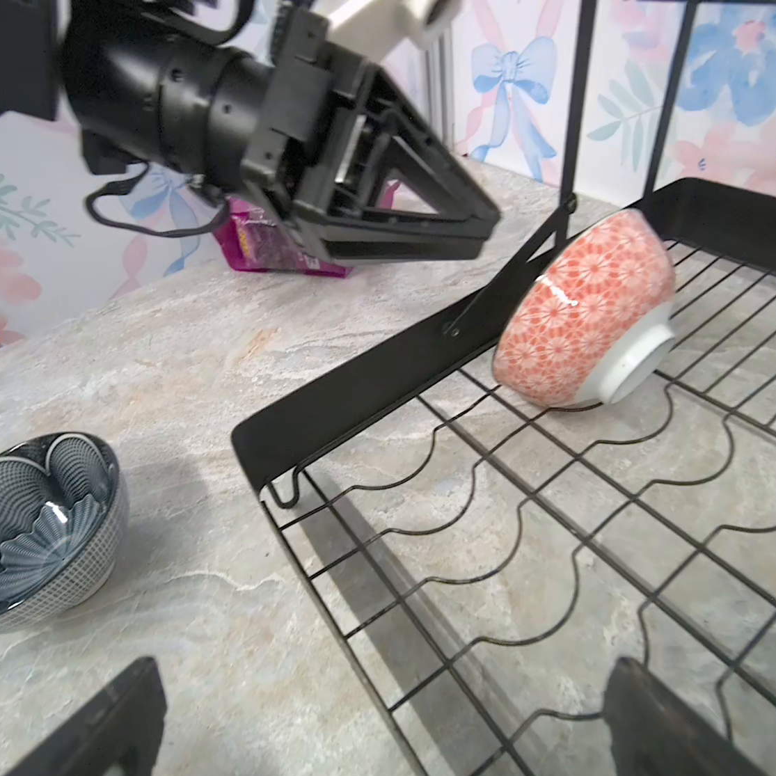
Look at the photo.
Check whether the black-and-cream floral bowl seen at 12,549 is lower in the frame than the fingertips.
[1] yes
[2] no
2
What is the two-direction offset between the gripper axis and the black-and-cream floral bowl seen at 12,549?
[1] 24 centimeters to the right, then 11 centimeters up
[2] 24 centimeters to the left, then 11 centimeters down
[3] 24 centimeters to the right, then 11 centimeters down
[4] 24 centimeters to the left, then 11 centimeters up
2
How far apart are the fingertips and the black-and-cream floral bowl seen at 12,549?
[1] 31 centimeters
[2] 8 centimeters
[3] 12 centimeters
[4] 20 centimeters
1
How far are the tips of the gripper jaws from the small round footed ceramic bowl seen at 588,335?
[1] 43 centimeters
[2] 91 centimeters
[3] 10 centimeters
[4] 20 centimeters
4
